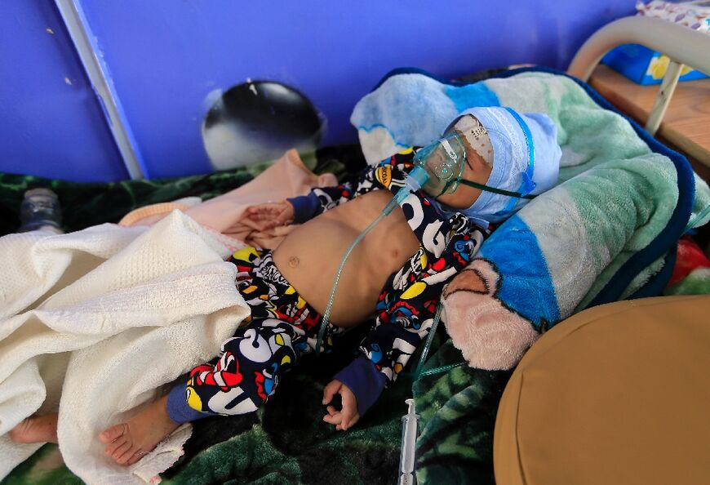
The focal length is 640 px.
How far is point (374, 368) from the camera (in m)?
0.672
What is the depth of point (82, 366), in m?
0.639
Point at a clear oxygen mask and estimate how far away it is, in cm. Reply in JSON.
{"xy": [441, 164], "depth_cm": 70.5}
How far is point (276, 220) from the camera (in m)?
0.833
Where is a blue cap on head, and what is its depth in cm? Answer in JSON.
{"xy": [516, 160], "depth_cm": 71.2}
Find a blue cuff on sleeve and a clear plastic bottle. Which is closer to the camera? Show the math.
Blue cuff on sleeve: pixel (363, 382), depth ≈ 65.8 cm
Clear plastic bottle: pixel (40, 211), depth ≈ 84.6 cm
Compare the depths: 65.8 < 84.6
Closer to the camera: blue cuff on sleeve
